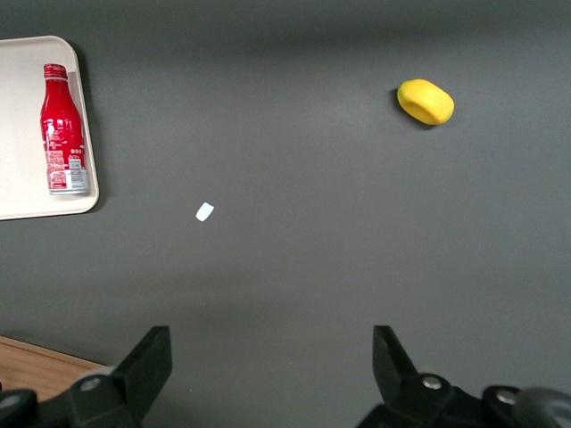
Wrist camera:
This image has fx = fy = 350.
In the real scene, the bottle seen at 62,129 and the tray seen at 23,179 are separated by 123 millimetres, point to point.
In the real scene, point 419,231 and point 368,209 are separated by 90 millimetres, point to point.
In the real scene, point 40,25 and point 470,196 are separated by 720 millimetres, point to point.
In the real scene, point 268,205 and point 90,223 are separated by 290 millimetres, point to point.
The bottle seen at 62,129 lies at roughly 502 millimetres from the camera.
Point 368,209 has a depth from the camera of 551 millimetres.
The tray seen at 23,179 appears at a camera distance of 547 millimetres.
